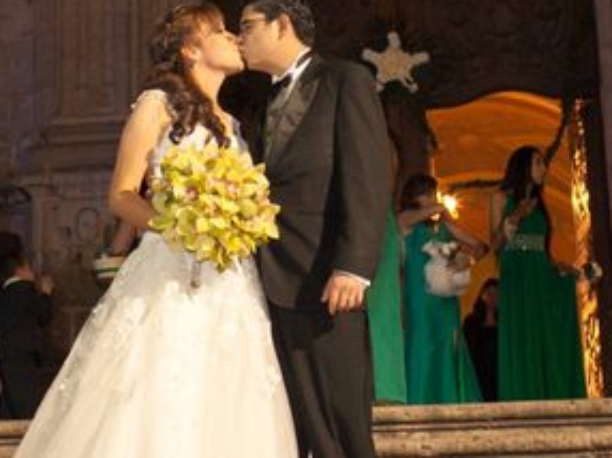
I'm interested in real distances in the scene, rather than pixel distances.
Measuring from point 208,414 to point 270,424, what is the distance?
0.20m

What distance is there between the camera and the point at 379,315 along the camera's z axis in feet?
30.5

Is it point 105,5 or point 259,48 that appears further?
point 105,5

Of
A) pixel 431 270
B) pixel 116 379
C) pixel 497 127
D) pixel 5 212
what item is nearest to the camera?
pixel 116 379

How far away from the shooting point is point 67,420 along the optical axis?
5.05m

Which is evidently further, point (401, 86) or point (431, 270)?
point (401, 86)

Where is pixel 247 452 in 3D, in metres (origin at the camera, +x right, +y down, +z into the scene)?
(-0.18, 0.70, 4.86)

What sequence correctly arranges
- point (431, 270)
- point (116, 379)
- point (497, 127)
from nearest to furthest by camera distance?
point (116, 379)
point (431, 270)
point (497, 127)

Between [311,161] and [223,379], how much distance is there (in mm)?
820

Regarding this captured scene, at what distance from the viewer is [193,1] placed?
41.8 ft

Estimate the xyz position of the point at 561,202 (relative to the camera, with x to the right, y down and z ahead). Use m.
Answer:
(3.76, -0.39, 23.26)

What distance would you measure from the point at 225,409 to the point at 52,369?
259 inches

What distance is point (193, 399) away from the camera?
4.95 meters

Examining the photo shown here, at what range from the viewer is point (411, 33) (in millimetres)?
13181

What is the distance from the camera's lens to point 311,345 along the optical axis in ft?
16.9

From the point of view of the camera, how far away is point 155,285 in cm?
527

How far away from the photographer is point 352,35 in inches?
523

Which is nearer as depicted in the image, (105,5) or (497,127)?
(105,5)

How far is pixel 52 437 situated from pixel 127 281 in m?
0.62

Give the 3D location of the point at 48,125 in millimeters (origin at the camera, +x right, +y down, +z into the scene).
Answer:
(-2081, -840, 12481)

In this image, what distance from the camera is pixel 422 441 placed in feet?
22.3

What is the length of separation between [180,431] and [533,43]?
8872 millimetres

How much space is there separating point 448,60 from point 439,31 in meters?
0.29
